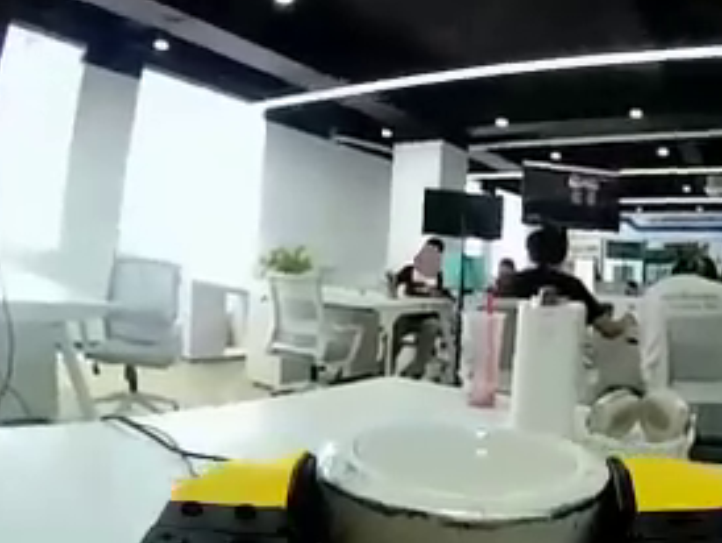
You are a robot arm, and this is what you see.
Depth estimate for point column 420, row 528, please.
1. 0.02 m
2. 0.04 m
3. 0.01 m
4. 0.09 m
4
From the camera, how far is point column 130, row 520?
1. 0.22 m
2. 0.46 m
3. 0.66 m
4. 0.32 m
2
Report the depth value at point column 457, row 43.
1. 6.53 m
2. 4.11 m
2
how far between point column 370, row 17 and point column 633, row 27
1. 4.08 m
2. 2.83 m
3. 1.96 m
3
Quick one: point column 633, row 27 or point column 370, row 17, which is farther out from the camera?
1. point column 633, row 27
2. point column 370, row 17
2
